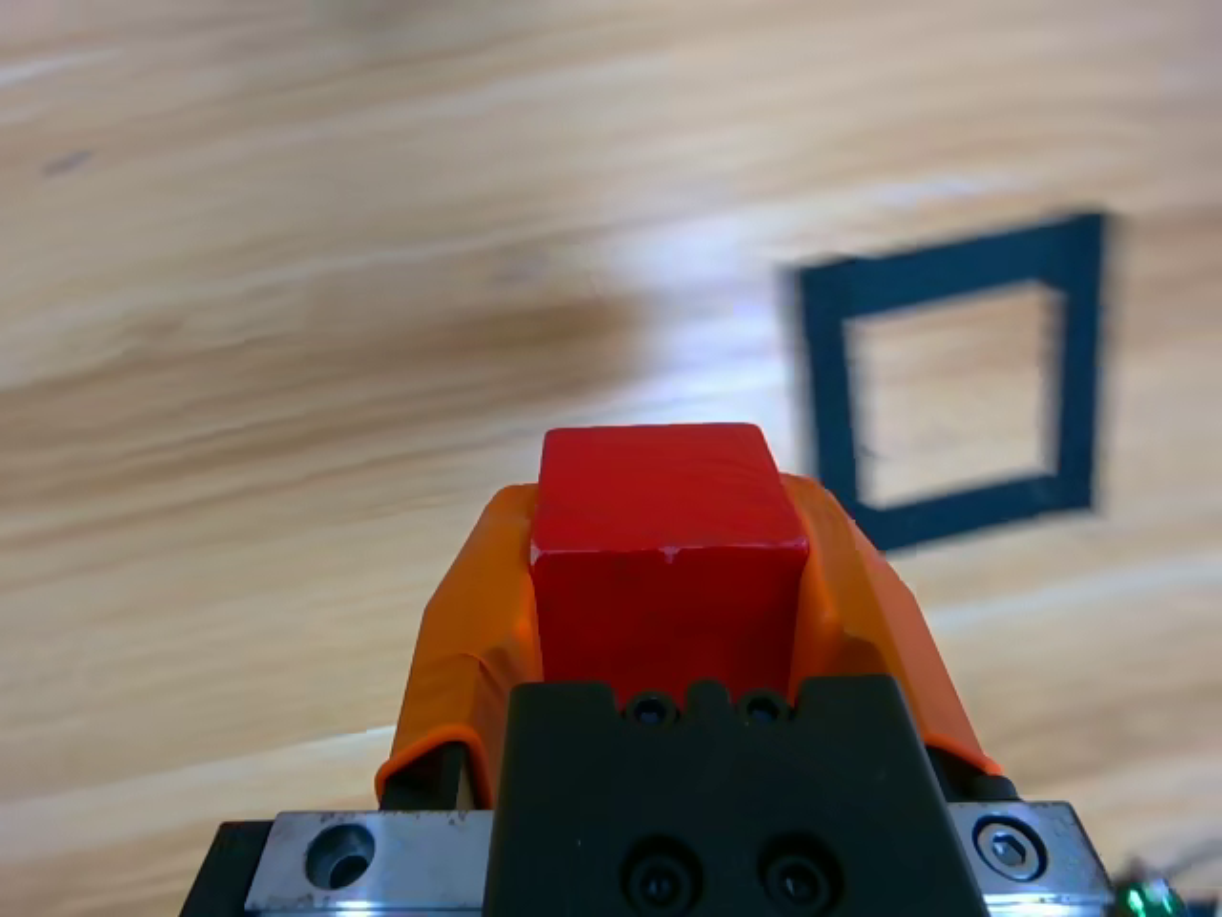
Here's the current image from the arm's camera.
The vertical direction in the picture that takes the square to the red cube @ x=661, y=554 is down.
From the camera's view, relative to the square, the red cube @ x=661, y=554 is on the left.
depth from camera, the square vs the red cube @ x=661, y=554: farther
